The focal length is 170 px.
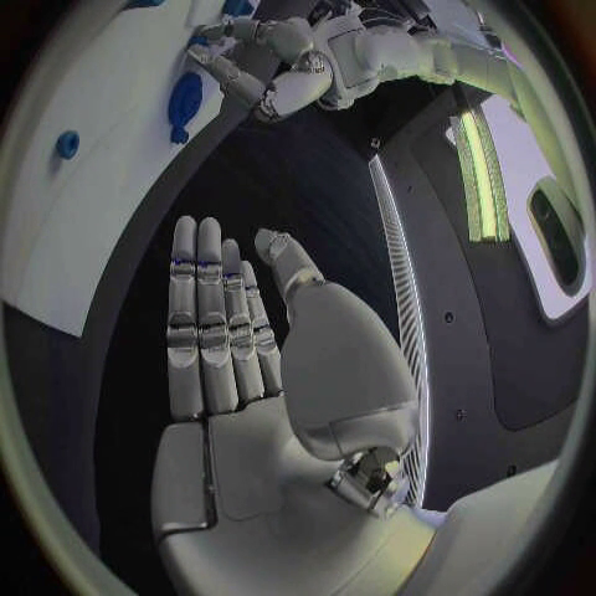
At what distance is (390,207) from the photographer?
1882 millimetres

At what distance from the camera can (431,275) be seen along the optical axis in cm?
127.5

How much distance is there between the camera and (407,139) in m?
1.610

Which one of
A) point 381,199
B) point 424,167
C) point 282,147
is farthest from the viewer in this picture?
point 381,199

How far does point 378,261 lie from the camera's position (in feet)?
4.950

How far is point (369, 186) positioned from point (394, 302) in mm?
1351

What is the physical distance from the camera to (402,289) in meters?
1.487

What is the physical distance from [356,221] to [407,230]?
2.393ft

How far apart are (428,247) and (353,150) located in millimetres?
1630

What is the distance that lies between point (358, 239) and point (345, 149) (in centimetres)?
132.8

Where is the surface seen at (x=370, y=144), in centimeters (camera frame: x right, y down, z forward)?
(128.6, -206.8, 218.2)

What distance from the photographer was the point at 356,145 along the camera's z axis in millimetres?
2254

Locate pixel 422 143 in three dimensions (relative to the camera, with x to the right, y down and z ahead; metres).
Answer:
(1.616, -1.559, 1.374)

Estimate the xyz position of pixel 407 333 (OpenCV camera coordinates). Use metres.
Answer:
(1.038, 0.258, 1.304)

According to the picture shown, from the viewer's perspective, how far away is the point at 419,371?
3.827 ft

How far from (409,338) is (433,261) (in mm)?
655

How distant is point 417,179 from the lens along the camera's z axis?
4.873ft

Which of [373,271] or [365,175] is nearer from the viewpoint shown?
[373,271]

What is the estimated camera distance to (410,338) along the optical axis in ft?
4.185

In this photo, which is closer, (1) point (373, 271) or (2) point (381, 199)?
(1) point (373, 271)

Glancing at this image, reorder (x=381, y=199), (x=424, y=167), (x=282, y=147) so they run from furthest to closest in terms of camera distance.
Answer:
1. (x=381, y=199)
2. (x=424, y=167)
3. (x=282, y=147)

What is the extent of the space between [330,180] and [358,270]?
2.385 ft

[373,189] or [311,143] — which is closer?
[311,143]
